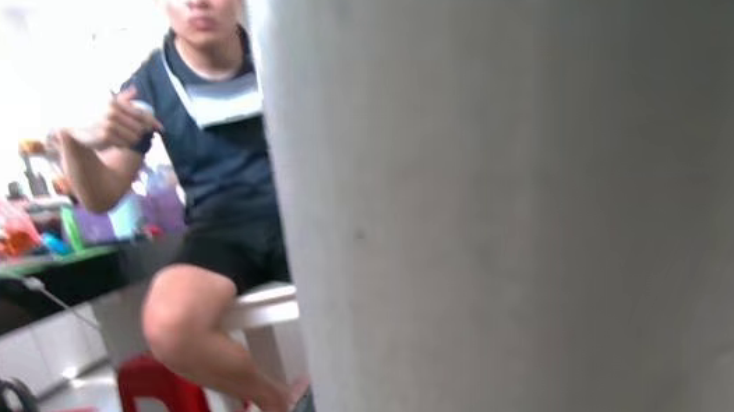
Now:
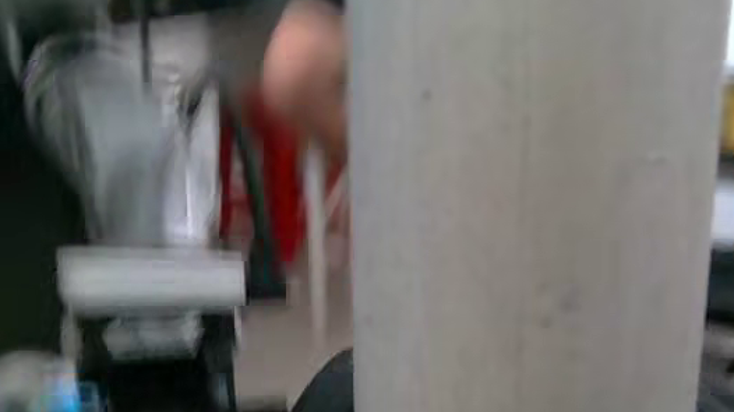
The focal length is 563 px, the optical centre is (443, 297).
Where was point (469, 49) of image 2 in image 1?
out of view
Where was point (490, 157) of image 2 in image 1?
out of view
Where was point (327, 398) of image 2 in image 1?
on the gripper
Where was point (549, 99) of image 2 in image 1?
out of view
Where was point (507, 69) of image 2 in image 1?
out of view
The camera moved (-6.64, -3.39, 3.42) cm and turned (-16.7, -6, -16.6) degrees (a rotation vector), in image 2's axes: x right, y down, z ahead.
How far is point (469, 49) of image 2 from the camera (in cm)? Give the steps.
Match in image 1: out of view, so can't triangulate
Depth ≈ 5.2 cm
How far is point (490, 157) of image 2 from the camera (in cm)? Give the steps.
Match in image 1: out of view, so can't triangulate
Depth ≈ 5.2 cm
